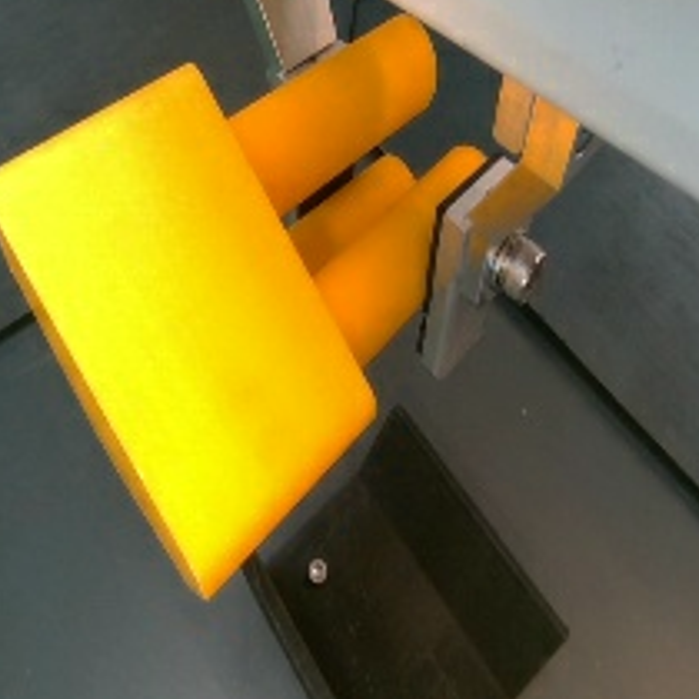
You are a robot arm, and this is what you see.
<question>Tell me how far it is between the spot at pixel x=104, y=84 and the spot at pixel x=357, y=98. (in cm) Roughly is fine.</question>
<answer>Somewhere around 30 cm.</answer>
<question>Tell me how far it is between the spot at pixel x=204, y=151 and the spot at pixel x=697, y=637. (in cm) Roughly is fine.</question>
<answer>Somewhere around 30 cm.</answer>
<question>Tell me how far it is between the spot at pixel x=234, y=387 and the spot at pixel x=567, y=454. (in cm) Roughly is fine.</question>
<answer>Somewhere around 27 cm.</answer>
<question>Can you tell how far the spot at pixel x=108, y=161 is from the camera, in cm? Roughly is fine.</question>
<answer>9 cm or so.</answer>
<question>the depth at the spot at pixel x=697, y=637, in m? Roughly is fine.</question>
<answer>Estimated at 0.27 m.</answer>
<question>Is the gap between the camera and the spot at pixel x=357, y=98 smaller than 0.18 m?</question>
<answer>yep</answer>
